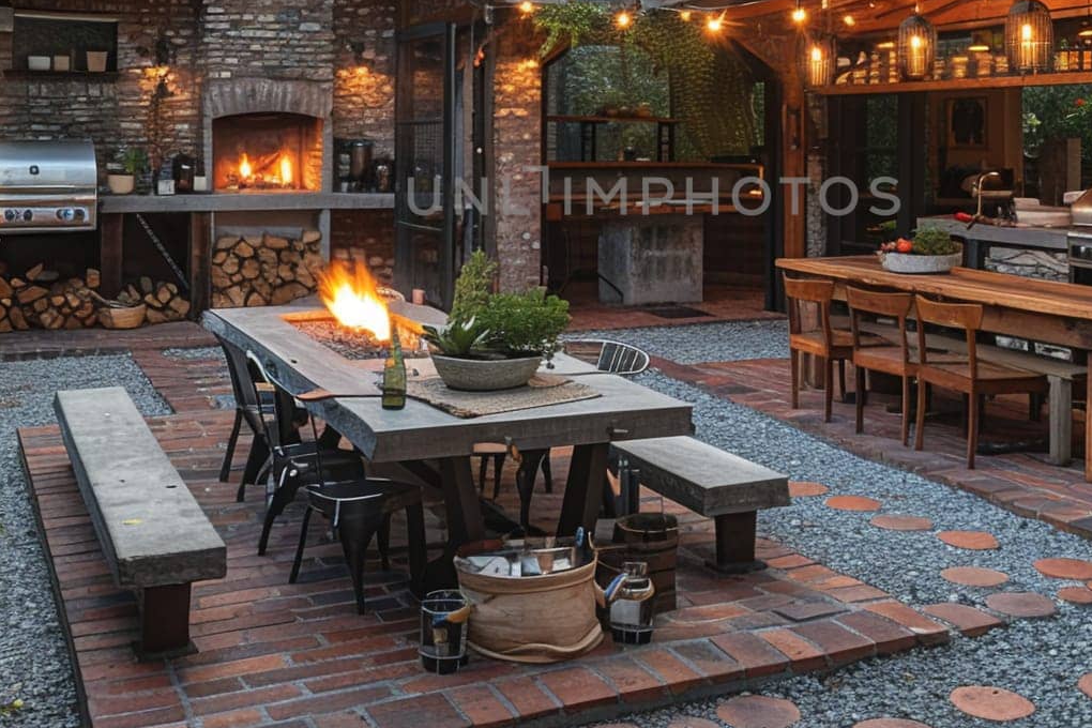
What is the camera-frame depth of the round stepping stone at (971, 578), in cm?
427.0
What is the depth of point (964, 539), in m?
4.67
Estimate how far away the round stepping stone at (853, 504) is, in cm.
515.2
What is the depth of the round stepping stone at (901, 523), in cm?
488.7
